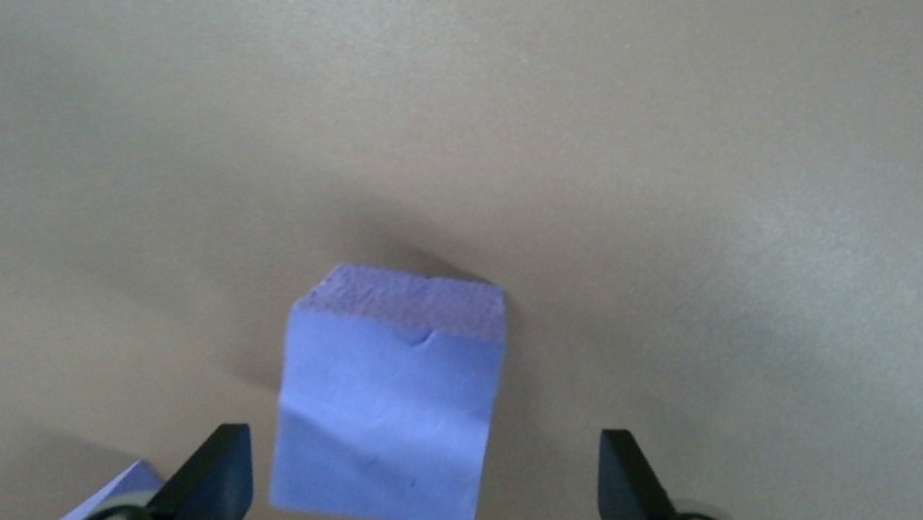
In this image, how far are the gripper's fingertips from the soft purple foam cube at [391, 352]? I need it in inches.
1.3
